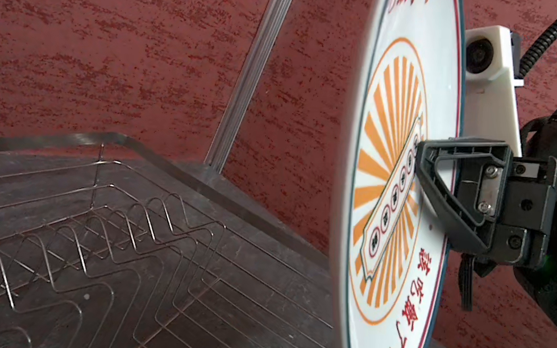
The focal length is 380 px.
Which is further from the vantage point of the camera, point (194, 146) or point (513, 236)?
point (194, 146)

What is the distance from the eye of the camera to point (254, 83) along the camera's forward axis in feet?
2.995

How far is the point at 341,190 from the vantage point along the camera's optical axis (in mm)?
97

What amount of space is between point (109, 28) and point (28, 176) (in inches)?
9.29

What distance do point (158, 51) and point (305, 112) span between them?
0.319m

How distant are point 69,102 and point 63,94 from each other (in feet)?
0.052

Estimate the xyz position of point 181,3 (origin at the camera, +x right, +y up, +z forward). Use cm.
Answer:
(-16.5, 27.4, 69.1)

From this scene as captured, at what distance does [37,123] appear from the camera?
60.4cm

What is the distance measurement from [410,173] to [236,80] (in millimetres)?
771

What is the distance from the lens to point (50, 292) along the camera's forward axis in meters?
0.377

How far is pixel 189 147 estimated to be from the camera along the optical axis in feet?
2.930

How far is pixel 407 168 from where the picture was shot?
0.571 ft

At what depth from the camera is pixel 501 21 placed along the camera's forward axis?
0.656m

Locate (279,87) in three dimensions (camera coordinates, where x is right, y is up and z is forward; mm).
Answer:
(7, 182, 888)

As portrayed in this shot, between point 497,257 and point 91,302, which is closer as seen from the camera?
point 497,257

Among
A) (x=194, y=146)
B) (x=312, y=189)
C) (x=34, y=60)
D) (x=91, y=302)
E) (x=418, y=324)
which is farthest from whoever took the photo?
(x=194, y=146)

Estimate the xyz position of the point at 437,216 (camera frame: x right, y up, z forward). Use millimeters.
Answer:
(89, -22, 206)

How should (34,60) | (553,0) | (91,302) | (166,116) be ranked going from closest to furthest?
(91,302), (34,60), (553,0), (166,116)

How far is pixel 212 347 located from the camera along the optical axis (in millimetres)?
399

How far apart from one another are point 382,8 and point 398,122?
6.2 centimetres

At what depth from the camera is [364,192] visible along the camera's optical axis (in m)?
0.128

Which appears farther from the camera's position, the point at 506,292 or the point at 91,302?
the point at 506,292

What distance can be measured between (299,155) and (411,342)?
0.690 metres
